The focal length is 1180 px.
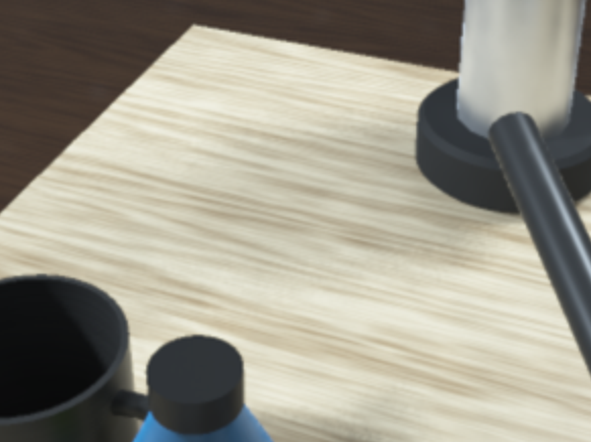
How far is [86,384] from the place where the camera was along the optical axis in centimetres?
53.3

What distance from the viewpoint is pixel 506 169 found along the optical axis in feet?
1.67

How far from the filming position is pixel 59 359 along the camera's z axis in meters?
0.53

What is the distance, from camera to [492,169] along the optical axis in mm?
654

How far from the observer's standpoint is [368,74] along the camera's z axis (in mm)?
804

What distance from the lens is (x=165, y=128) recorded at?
29.47 inches

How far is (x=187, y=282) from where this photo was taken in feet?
2.05

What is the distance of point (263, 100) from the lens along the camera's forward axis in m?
0.78
